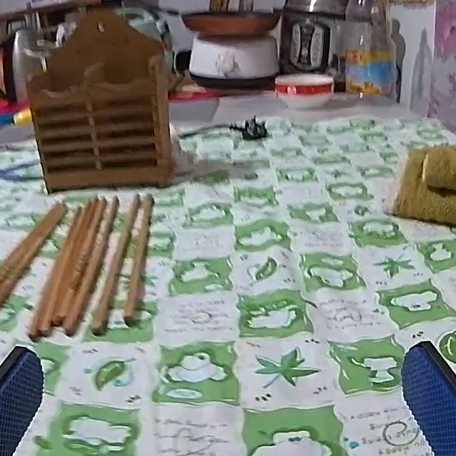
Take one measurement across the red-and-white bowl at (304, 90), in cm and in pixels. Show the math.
Physical size: about 11.4 cm
Edge pixels: (275, 92), (332, 92)
Apparent size = 332 - 275 = 57 px
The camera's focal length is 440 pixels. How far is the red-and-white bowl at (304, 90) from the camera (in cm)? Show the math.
Depth = focal length * physical size / apparent size = 440 * 11.4 / 57 = 88.0 cm
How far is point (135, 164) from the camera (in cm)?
46.6
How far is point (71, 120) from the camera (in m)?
0.44
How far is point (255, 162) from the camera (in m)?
0.52
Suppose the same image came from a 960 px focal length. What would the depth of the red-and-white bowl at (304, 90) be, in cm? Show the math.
Depth = focal length * physical size / apparent size = 960 * 11.4 / 57 = 192.0 cm
